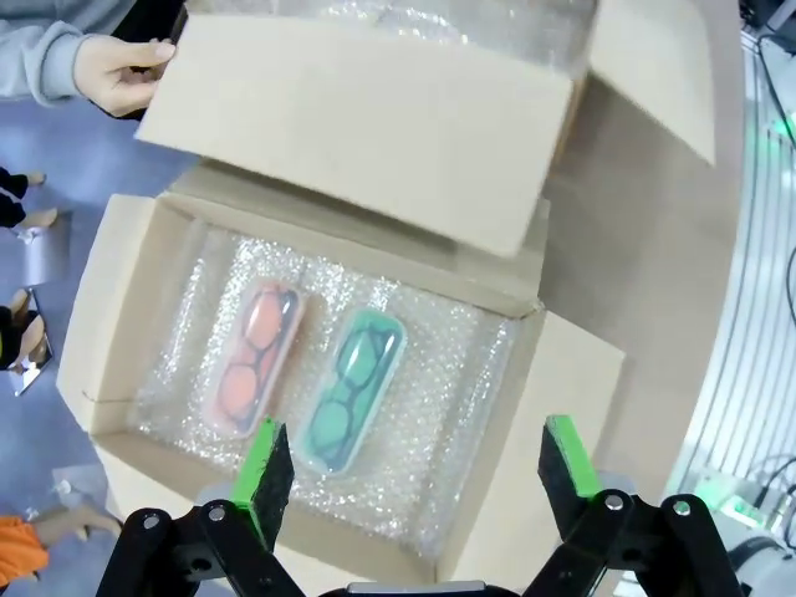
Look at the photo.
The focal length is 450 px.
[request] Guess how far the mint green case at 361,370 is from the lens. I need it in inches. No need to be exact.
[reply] Estimated at 16 in.
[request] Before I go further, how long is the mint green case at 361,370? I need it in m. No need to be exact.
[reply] It's about 0.16 m long.
